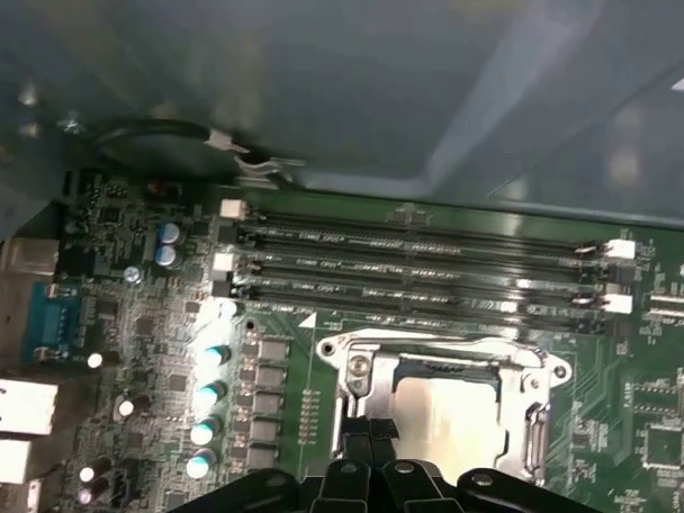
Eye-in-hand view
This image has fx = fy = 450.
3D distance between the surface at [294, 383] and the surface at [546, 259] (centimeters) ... 11.5
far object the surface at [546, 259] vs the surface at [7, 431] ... surface at [546, 259]
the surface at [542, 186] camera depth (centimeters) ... 15.6
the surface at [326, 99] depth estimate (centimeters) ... 11.3
